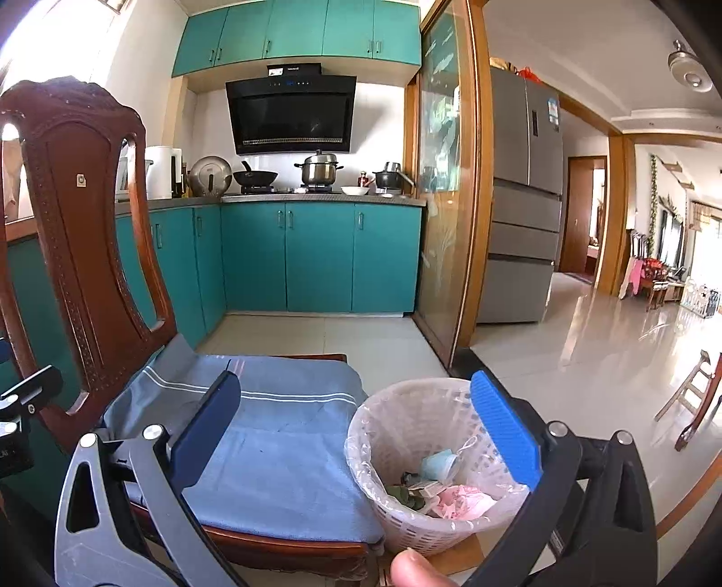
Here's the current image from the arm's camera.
(1) how far the point at (x=395, y=333) from the point at (x=245, y=175)
Give it in meters. A rough figure will do.
Solution: 1.4
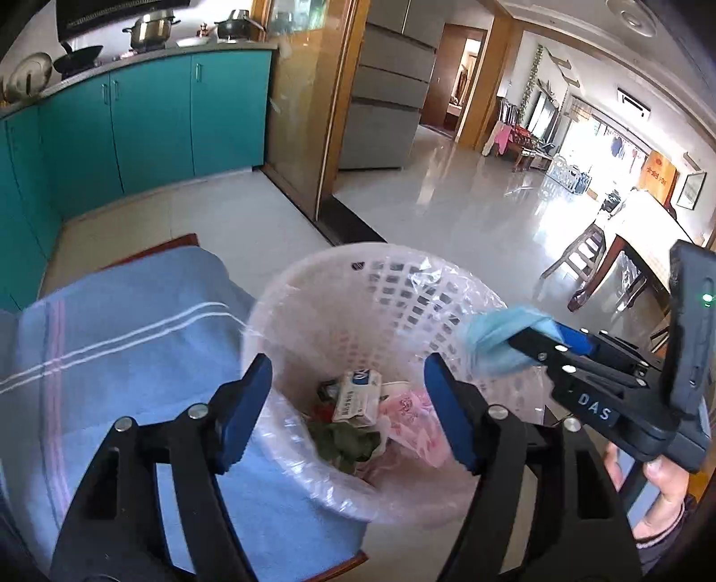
(2) how far the point at (x=473, y=258) from the point at (x=484, y=116)
Give it in meters. A rough figure will do.
Solution: 3.2
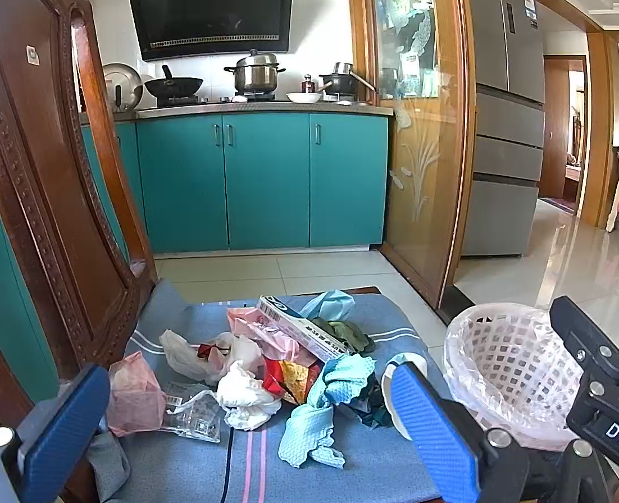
(3) how far the point at (x=381, y=242) from the point at (x=315, y=57)
Give it in meters. A rough figure will do.
Solution: 1.2
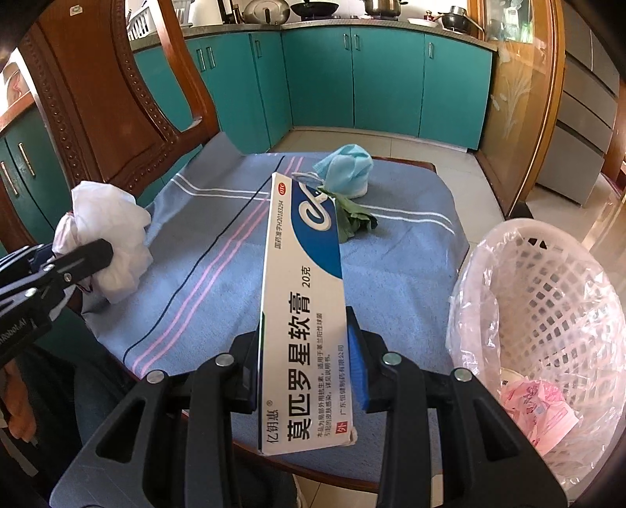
(4) how far the point at (x=282, y=121) from the point at (x=460, y=181)
Give it in meters. A rough figure will do.
Solution: 1.1
